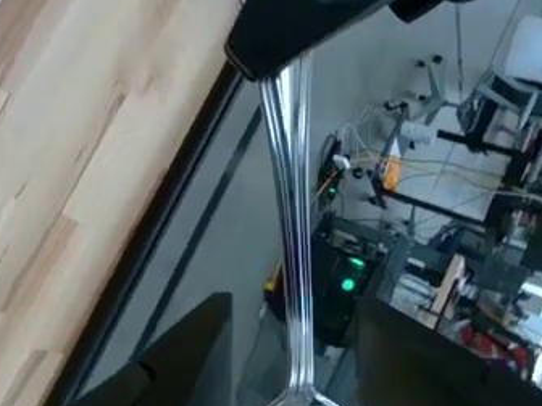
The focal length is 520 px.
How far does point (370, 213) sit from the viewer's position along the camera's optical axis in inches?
151.17

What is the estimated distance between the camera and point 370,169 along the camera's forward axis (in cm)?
361.0

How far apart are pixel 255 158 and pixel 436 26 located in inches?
94.12

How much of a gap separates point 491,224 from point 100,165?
11.096 ft

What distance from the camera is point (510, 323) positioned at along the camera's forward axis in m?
3.493

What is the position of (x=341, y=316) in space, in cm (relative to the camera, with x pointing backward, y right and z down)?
(-289.1, 38.4, 62.9)

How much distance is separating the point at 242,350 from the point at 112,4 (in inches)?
108.13

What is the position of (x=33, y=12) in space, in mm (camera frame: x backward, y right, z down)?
(-350, -160, -129)

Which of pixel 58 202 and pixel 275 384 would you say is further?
pixel 275 384

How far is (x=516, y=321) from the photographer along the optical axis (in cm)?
350.8

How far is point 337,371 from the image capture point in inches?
115.25

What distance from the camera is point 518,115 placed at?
3614mm

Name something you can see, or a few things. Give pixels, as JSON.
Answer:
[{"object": "metal spoon", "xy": [286, 242]}]

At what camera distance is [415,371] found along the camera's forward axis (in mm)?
73

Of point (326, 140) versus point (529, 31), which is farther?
point (529, 31)

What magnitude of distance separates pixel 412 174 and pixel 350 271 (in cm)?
114.0

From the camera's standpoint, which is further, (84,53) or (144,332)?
(144,332)

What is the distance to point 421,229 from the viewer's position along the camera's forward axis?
381.0 cm
